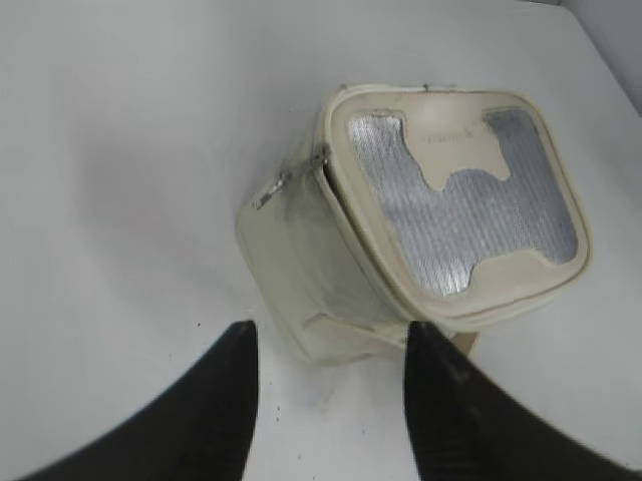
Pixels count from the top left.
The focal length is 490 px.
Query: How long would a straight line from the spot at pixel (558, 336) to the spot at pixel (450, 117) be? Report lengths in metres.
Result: 0.277 m
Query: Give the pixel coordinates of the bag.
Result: (302, 261)
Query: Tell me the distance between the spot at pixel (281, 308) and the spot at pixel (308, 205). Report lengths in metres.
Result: 0.098 m
